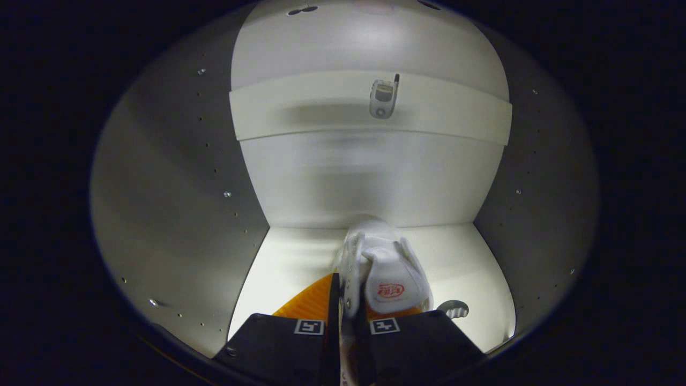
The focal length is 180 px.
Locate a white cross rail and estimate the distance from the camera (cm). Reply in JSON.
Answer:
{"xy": [300, 110], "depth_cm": 15.3}

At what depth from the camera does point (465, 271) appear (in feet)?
0.577

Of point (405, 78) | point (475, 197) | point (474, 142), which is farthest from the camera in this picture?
point (475, 197)

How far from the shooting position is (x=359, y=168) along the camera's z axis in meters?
0.197

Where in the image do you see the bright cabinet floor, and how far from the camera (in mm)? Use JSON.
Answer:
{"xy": [471, 279], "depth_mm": 163}

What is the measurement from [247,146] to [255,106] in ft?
0.185

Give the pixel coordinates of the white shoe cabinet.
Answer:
(177, 187)

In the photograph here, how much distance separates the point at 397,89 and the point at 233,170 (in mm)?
207

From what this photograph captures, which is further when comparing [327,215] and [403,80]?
[327,215]

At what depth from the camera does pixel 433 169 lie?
192 millimetres

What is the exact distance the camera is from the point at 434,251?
0.693ft

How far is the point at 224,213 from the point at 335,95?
0.603ft

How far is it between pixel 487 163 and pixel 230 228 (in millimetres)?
338

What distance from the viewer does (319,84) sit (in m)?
0.135

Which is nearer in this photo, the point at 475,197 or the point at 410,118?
the point at 410,118

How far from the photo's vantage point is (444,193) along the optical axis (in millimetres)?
215

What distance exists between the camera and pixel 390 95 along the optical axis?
0.140m

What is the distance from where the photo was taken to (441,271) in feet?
0.604

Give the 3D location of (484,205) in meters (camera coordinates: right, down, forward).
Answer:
(0.219, 0.010, 0.219)

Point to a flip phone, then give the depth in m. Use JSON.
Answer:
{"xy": [382, 97], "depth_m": 0.142}

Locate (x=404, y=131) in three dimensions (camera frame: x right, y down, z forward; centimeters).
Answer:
(6.0, -8.2, 16.5)
